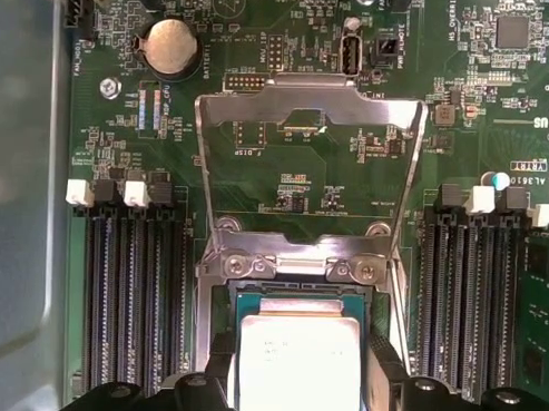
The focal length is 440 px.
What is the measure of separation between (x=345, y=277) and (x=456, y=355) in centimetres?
4.8

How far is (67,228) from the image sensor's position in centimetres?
16.4

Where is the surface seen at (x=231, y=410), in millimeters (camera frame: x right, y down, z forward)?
(-9, 44, 92)

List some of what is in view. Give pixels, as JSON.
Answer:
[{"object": "cpu cover", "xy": [309, 107]}]

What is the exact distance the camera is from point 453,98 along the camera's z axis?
15.8 centimetres

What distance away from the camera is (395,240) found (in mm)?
160

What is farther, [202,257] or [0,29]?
[202,257]

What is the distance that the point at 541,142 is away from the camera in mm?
157

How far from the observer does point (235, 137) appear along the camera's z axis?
0.535ft

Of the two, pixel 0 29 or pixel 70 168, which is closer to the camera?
pixel 0 29

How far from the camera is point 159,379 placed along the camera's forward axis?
0.532ft

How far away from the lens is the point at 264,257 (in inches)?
6.35

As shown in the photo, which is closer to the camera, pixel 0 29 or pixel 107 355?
pixel 0 29

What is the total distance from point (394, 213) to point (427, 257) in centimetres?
1.9

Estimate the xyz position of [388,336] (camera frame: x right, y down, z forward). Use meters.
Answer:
(0.041, 0.048, 0.159)

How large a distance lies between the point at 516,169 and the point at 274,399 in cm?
11.9

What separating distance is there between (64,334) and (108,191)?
6.2cm

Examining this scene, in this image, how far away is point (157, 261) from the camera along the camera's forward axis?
0.16 metres
